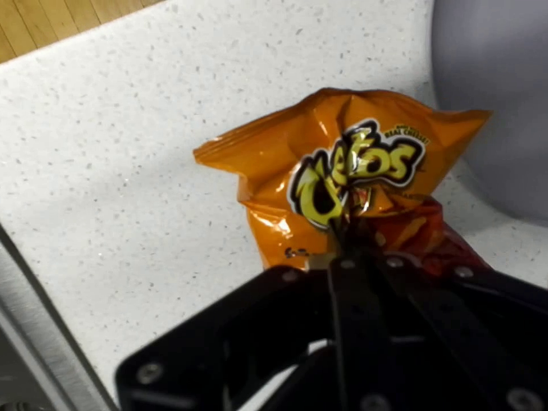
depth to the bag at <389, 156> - 0.15 m
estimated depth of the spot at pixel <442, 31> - 0.23 m
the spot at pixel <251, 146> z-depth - 0.15 m
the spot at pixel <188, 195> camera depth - 0.28 m
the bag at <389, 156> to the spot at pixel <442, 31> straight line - 0.13 m
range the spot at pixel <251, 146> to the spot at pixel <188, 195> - 0.13 m
